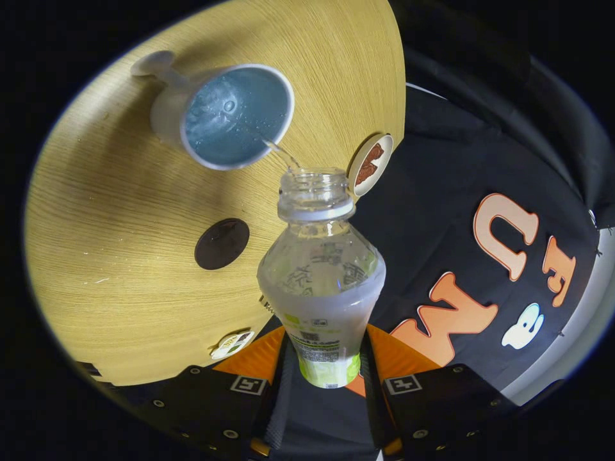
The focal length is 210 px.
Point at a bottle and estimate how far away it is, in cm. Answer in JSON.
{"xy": [323, 282], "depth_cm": 8.1}
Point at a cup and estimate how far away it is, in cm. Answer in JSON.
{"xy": [227, 115], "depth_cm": 14.4}
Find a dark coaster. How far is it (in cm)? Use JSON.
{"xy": [222, 243], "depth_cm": 31.9}
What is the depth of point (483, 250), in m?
0.59
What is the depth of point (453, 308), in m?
0.57
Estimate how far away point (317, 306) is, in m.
0.08
